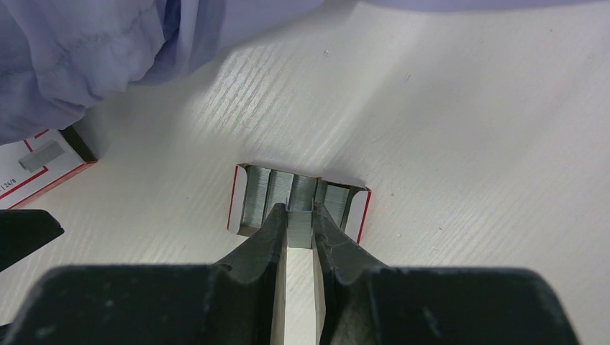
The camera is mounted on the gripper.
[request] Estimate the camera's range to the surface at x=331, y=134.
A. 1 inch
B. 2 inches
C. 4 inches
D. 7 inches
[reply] D
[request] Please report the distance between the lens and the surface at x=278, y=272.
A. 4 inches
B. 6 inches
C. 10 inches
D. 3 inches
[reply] D
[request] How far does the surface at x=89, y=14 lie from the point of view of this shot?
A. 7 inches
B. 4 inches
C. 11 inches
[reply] B
